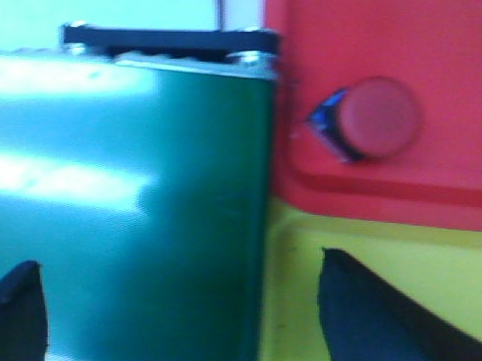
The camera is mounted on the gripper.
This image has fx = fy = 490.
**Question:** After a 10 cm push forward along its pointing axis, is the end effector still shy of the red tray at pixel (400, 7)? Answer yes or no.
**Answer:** yes

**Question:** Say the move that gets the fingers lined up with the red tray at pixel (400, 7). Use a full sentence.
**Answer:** Aligning the claw with the red tray at pixel (400, 7) in the tool frame takes 13.7 cm to the right and 5.1 cm up.

